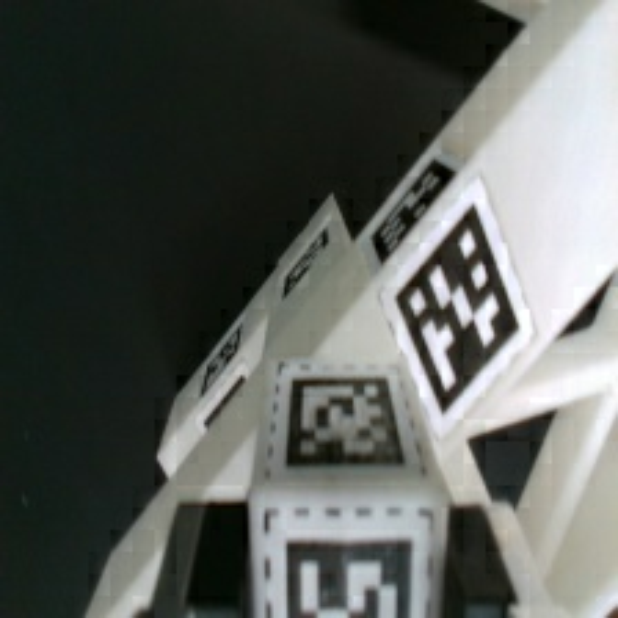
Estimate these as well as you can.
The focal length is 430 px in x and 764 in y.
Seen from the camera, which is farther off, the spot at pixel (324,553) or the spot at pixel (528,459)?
The spot at pixel (528,459)

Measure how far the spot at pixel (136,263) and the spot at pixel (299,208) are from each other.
Roughly 7.2 cm

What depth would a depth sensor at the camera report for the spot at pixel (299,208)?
Roughly 18.5 cm

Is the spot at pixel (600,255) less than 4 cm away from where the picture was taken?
Nope

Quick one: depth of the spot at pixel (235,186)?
Roughly 18.4 cm

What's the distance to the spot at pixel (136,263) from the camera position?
Roughly 18.9 cm

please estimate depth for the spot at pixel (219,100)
Roughly 17.8 cm

